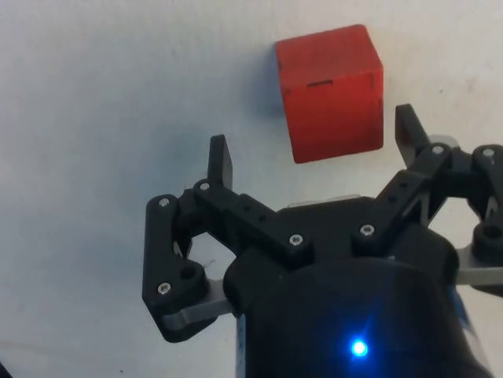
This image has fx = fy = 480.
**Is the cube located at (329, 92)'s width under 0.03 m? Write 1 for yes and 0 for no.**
0

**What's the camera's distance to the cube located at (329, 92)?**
233 mm

